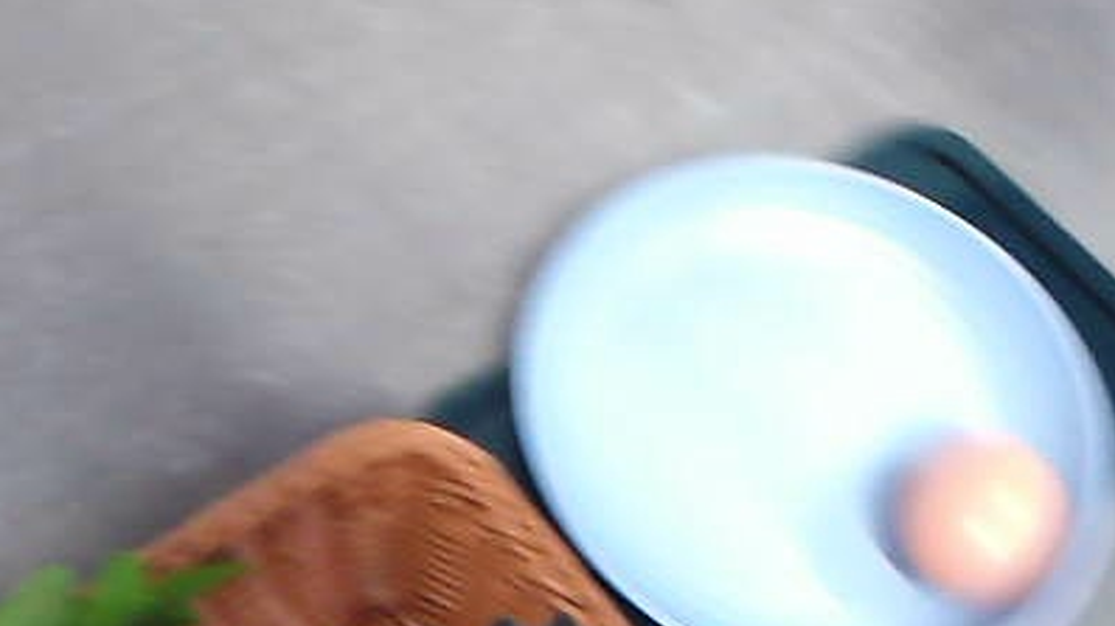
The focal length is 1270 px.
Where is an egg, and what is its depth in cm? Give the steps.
Position in the image: (984, 506)
Edges: (944, 590), (1018, 442)
Size in pixels = √((1018 - 944)² + (590 - 442)²) = 165 px
Actual size ≈ 5.7 cm
Depth = focal length · actual size / size in pixels = 1270 · 5.7 / 165 = 43.9 cm
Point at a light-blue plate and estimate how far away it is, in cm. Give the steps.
Position in the image: (754, 332)
Edges: (534, 283), (1104, 568)
Size in pixels = √((1104 - 534)² + (568 - 283)²) = 637 px
Actual size ≈ 22.9 cm
Depth = focal length · actual size / size in pixels = 1270 · 22.9 / 637 = 45.7 cm
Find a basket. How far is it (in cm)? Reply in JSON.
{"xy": [391, 543], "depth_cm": 40.6}
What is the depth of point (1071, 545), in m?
0.440
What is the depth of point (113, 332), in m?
0.478
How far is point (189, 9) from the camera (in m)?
0.564
